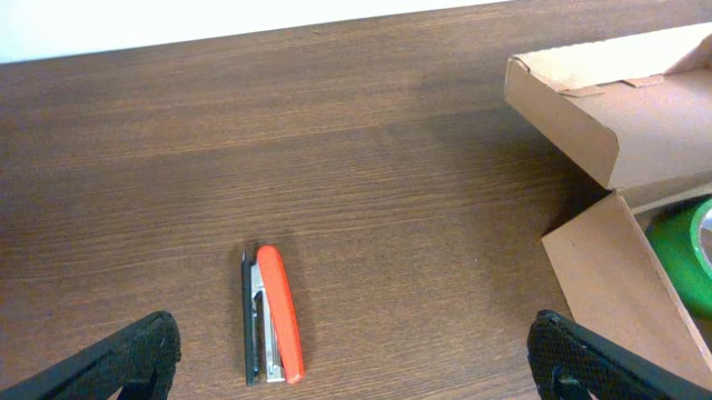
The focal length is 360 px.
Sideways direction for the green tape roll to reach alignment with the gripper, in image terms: left.
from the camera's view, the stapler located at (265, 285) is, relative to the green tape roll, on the left.
